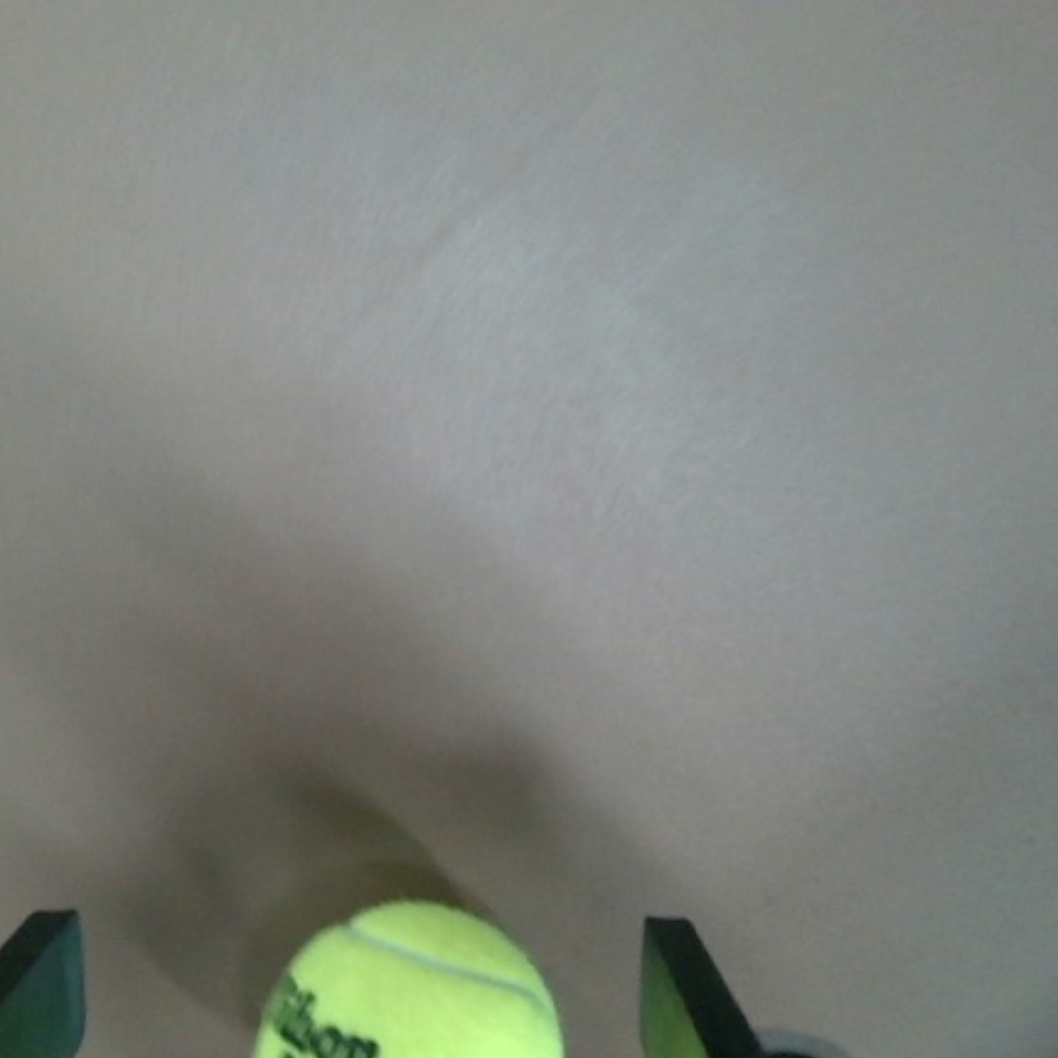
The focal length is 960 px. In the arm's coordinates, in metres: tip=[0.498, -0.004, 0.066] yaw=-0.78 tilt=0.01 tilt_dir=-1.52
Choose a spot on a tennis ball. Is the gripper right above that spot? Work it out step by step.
Tennis ball: pixel (409, 1037)
Where the gripper would land: (384, 804)
Error right in the picture ≈ 0.006 m
Error up in the picture ≈ -0.021 m
Picture right, in the arm's axes = (cos(yaw), sin(yaw)) = (cos(-0.78), sin(-0.78)) = (0.711, -0.703)
Picture up, in the arm's axes = (-sin(yaw), cos(yaw)) = (0.703, 0.711)
Move = error right * picture right + error up * picture up = 0.006 * (0.711, -0.703) + (-0.021) * (0.703, 0.711) = (-0.010, -0.019) m
Goal = tip + move = (0.498, -0.004) + (-0.010, -0.019) = (0.488, -0.023) m
Distance to move = sqrt((-0.010)^2 + (-0.019)^2) = 0.021 m
Lined up (within 0.02 m)? 0.021 >= 0.02, so no
